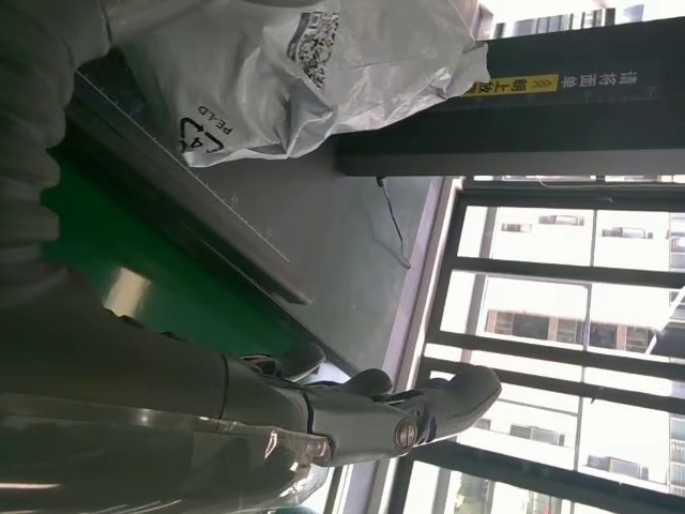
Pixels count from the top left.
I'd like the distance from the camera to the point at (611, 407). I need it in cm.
199.1 cm.

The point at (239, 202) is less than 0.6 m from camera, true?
Yep.

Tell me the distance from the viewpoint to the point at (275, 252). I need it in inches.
15.1 in.

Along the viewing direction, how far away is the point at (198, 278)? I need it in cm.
42.4 cm.

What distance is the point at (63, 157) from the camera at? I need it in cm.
30.4 cm.

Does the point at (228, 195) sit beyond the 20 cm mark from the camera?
Yep.

